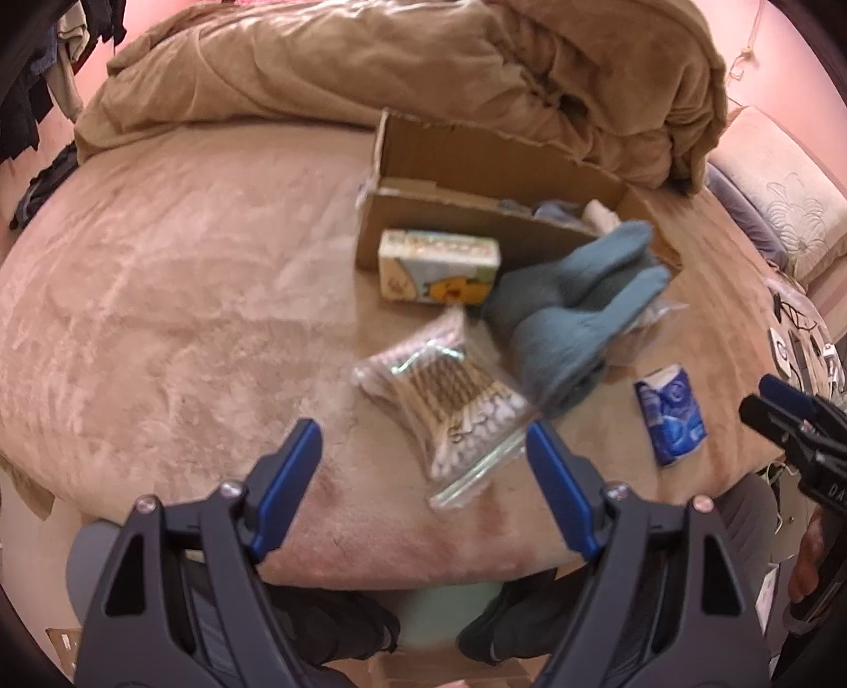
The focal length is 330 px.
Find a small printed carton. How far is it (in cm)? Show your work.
Position in the image: (437, 268)
Edges: (378, 263), (497, 272)
Size in pixels = sqrt((497 - 378)^2 + (272 - 263)^2) = 119 px
Physical size ≈ 6.4 cm
Distance = focal length * physical size / size in pixels = 330 * 6.4 / 119 = 17.7 cm
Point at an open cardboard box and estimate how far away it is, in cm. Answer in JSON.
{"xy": [450, 228], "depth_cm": 17.6}
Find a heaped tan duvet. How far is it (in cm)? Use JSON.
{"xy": [424, 69], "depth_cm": 28.5}
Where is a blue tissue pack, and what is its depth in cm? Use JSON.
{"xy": [670, 416], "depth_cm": 18.5}
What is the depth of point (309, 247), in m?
0.215
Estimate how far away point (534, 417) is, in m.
0.158
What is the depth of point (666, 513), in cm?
6.2
